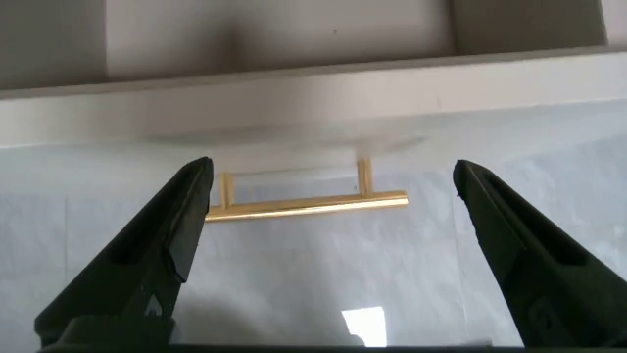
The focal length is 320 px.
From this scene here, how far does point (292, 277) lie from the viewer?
1.825ft

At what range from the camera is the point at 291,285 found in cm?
55.6

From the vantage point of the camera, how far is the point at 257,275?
556mm

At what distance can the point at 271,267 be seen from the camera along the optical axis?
21.94 inches

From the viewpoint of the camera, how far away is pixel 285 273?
55.7cm
